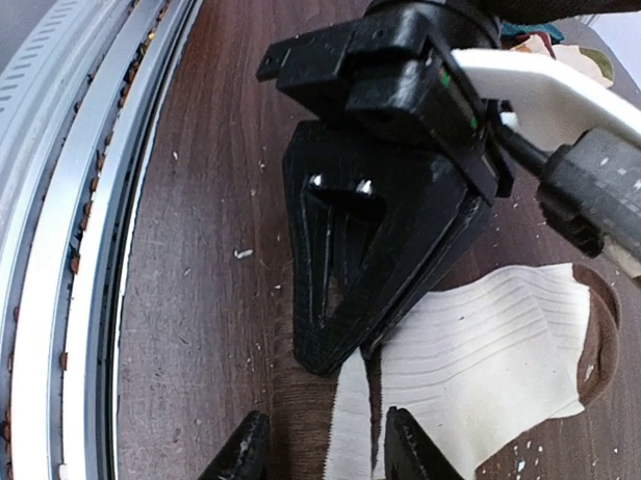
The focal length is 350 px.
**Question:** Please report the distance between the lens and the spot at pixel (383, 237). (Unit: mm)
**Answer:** roughly 99 millimetres

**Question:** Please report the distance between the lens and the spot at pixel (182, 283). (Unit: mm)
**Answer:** roughly 142 millimetres

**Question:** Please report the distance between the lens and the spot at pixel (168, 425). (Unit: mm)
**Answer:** roughly 117 millimetres

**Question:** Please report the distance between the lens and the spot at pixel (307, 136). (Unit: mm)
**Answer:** roughly 121 millimetres

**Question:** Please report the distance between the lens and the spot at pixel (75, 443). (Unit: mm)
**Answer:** roughly 103 millimetres

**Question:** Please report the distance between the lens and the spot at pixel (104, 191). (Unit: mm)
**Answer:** roughly 151 millimetres

